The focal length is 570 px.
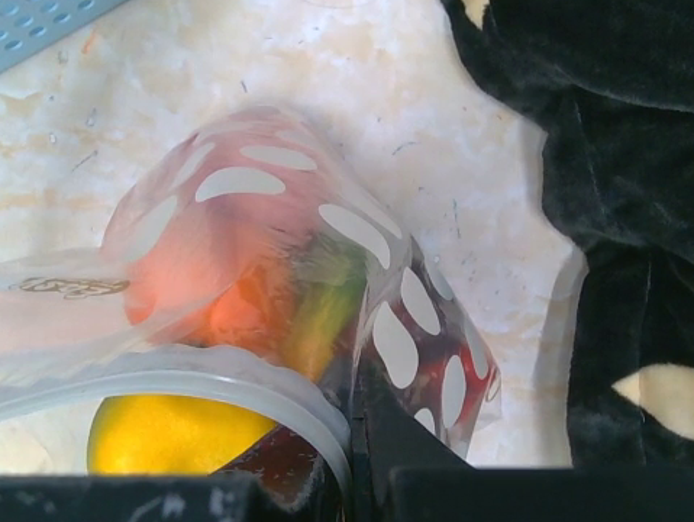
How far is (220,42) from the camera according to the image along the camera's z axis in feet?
1.137

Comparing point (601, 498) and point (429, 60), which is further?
point (429, 60)

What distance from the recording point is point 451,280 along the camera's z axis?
359 millimetres

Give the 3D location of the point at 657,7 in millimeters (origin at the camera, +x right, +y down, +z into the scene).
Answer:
(134, -109, 242)

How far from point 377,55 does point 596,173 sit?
0.486 ft

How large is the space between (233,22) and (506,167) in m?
0.189

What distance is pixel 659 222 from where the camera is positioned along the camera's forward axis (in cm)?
28.2

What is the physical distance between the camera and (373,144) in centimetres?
35.4

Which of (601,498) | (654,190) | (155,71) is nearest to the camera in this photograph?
(601,498)

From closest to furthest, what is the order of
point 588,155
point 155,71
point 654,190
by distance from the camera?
1. point 654,190
2. point 588,155
3. point 155,71

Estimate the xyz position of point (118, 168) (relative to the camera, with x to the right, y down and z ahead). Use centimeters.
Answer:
(-13.6, -5.5, 34.4)

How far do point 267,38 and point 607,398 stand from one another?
0.955 ft

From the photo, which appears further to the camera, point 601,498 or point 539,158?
point 539,158

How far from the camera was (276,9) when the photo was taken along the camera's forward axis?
13.72 inches

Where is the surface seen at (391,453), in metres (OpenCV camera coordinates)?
(0.007, 0.028, 0.081)

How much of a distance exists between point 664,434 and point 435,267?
0.523 ft

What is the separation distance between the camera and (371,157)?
1.162 ft

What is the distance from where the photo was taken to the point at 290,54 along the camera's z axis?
0.350 m

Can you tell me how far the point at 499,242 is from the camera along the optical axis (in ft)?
1.183

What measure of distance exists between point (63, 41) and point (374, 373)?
315 millimetres

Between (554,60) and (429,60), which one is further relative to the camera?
(429,60)

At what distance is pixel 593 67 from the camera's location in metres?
0.277

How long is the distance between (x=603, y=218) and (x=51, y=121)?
1.065 feet
